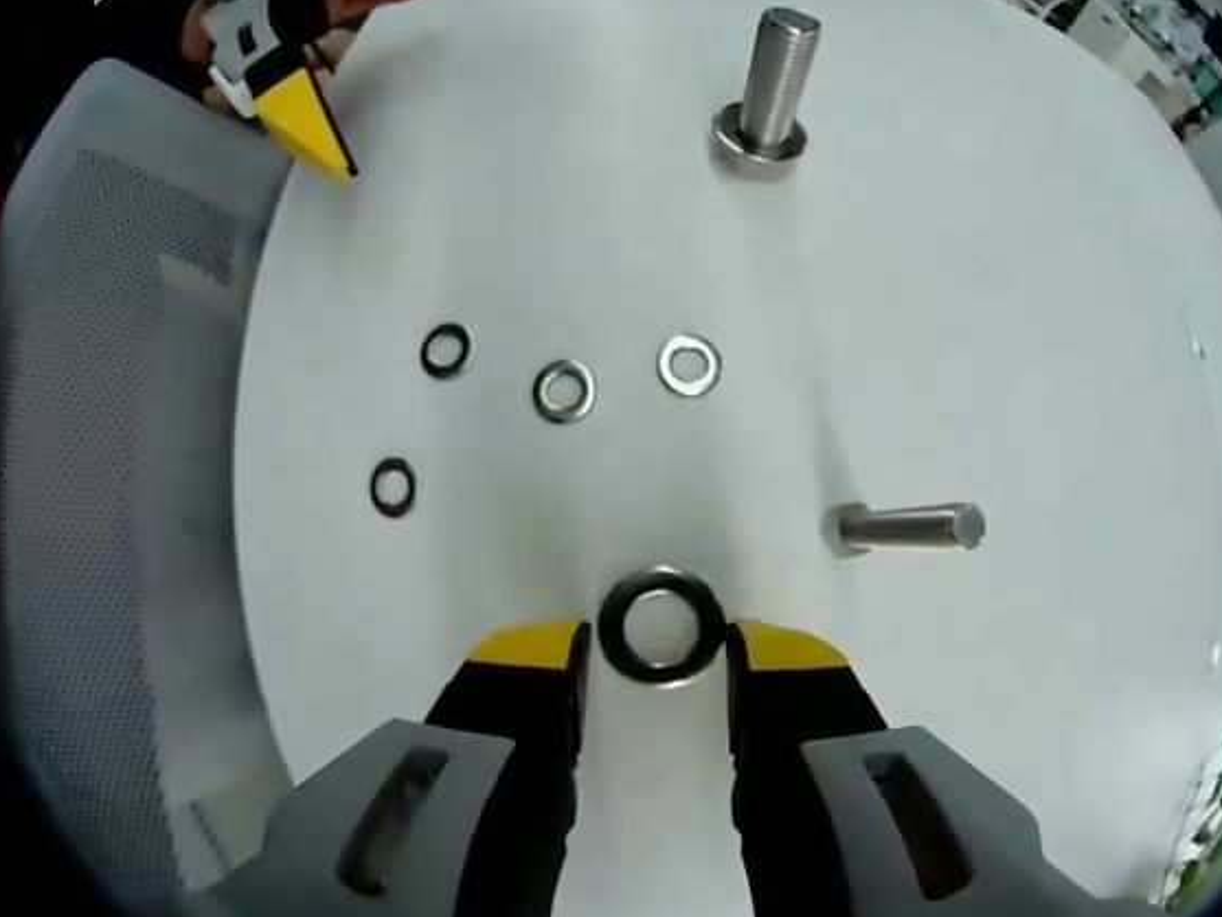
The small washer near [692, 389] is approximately 1.9 cm in width.
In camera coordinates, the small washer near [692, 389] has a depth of 13.7 cm.
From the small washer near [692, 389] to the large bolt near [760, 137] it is 9.6 cm.
